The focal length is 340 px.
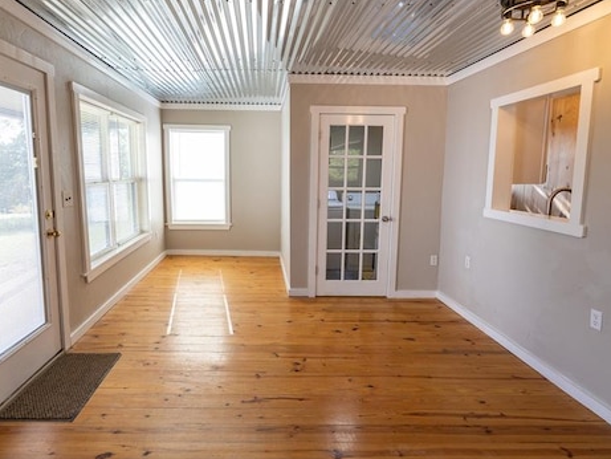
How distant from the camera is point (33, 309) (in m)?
2.21

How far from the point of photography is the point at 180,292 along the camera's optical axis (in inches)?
155

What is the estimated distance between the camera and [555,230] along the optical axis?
2572mm

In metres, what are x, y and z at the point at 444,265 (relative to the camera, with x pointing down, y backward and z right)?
(0.39, -4.01, 1.50)

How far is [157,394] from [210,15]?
2.54 meters

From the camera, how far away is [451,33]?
2.62m

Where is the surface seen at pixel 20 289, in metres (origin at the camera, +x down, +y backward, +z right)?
(0.40, -2.06, -1.89)

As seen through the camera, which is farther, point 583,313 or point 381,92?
point 381,92

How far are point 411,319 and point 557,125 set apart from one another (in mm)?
2261

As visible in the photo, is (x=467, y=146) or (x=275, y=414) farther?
(x=467, y=146)

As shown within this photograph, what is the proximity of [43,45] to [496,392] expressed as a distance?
12.9 feet

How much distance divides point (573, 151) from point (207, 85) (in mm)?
3831

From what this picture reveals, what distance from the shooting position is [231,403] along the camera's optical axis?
2.14 meters

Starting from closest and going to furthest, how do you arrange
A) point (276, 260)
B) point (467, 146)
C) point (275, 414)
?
point (275, 414) → point (467, 146) → point (276, 260)

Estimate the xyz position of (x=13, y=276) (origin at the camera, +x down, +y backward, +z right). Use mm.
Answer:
(302, -1992, -1881)

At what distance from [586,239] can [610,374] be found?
795 mm

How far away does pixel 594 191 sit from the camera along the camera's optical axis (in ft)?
7.59

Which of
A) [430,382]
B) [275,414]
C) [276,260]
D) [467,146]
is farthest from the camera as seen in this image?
[276,260]

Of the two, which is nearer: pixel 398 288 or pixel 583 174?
pixel 583 174

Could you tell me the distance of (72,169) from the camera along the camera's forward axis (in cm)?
258

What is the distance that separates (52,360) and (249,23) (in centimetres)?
287

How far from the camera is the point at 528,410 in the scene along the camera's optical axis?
2334 mm

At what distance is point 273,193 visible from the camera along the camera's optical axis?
5.67m
